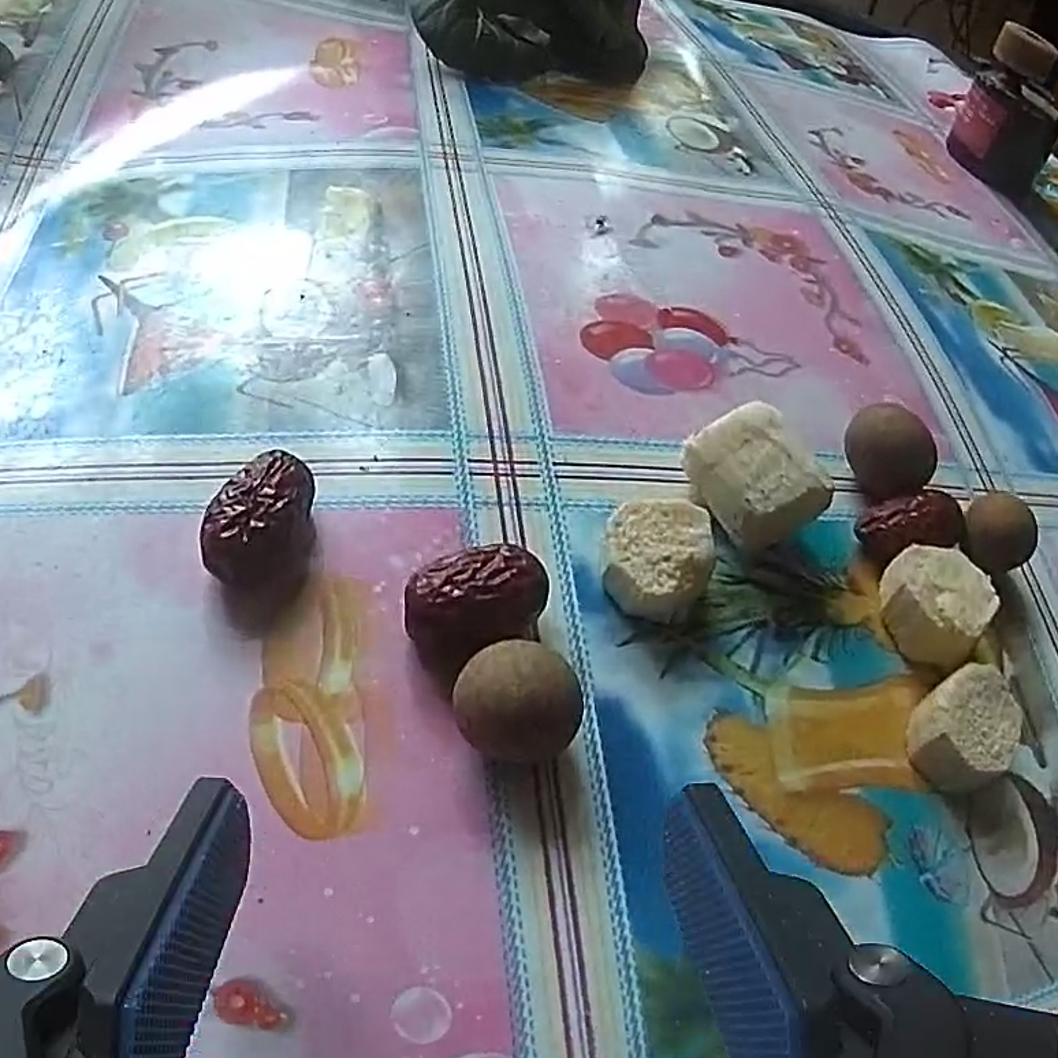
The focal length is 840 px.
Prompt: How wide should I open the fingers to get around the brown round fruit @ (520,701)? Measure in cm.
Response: 2.2 centimeters

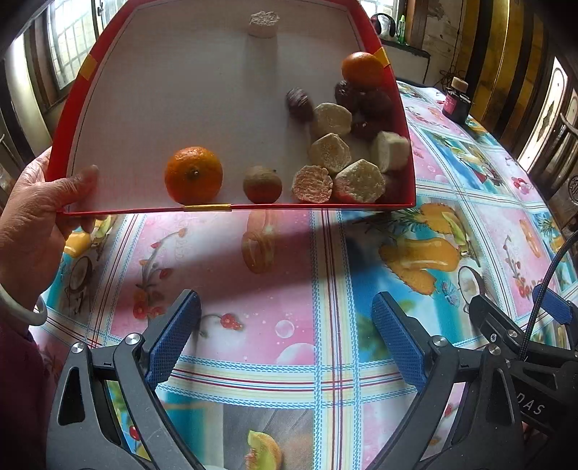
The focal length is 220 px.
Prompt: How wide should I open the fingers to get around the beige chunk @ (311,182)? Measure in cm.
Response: 2.2 centimeters

